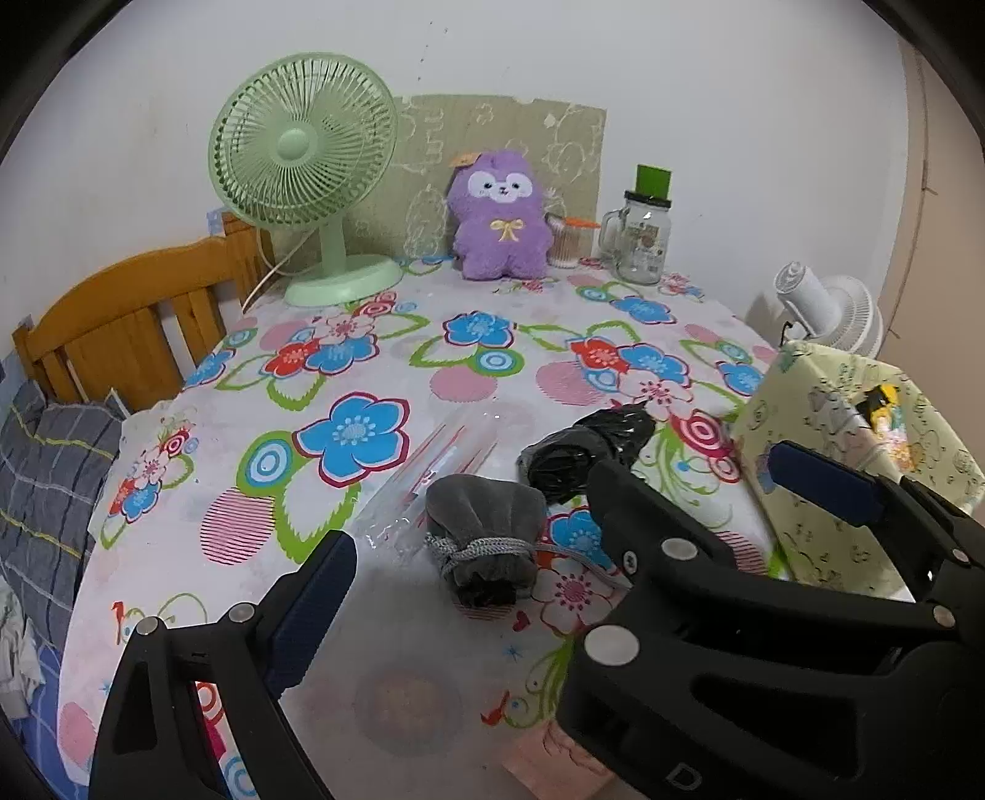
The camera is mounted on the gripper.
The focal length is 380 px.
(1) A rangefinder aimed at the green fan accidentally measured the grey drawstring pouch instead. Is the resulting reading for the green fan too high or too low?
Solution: Too low.
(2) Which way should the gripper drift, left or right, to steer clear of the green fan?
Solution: Right.
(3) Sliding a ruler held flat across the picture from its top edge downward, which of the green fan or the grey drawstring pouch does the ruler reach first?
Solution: The green fan.
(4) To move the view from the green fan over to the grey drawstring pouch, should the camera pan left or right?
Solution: Right.
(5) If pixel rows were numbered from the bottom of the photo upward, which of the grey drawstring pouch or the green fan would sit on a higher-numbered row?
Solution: The green fan.
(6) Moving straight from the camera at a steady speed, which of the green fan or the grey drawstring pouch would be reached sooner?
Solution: The grey drawstring pouch.
